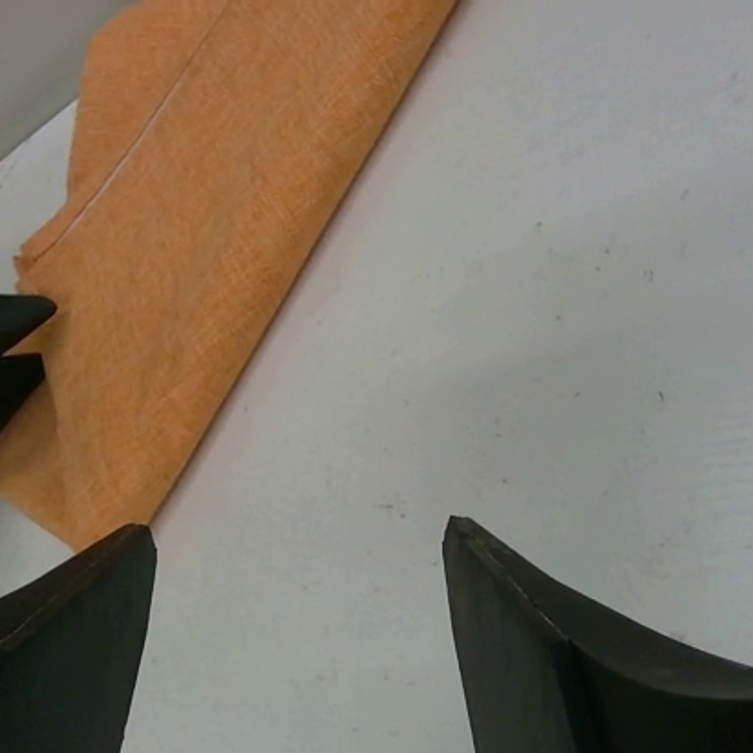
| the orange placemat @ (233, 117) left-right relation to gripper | left |
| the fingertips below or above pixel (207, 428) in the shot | below |
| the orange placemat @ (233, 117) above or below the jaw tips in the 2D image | above |
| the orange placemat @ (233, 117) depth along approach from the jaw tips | 0.320 meters |
